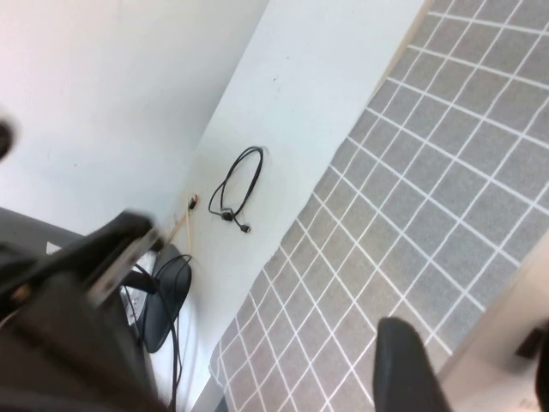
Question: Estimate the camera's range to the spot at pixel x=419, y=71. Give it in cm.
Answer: 50.6 cm

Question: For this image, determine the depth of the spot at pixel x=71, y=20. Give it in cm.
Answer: 94.3 cm

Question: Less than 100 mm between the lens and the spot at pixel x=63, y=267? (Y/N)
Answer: N

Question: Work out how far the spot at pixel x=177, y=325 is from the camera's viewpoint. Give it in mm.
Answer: 802 mm

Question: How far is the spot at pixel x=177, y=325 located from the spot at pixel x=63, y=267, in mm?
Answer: 602 mm

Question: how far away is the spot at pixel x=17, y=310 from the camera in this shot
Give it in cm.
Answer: 21.0 cm

